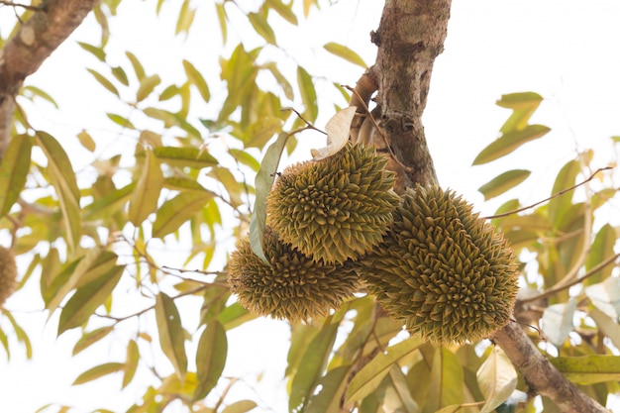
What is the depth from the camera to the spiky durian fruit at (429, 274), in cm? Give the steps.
Edges: (393, 213), (512, 317)
True span parallel to the image plane ≈ 24.0 cm
Span in pixels = √((512 - 393)² + (317 - 213)²) = 158 px
Focal length ≈ 580 px
Depth = focal length × true span / span in pixels = 580 × 24.0 / 158 = 88.1 cm
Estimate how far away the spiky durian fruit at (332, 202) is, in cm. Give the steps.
Edges: (267, 202), (398, 202)
True span parallel to the image plane ≈ 19.4 cm
Span in pixels = 398 - 267 = 131 px
Depth = focal length × true span / span in pixels = 580 × 19.4 / 131 = 85.9 cm
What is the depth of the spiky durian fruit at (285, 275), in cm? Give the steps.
Edges: (233, 252), (348, 299)
True span parallel to the image plane ≈ 20.1 cm
Span in pixels = √((348 - 233)² + (299 - 252)²) = 124 px
Depth = focal length × true span / span in pixels = 580 × 20.1 / 124 = 94.0 cm
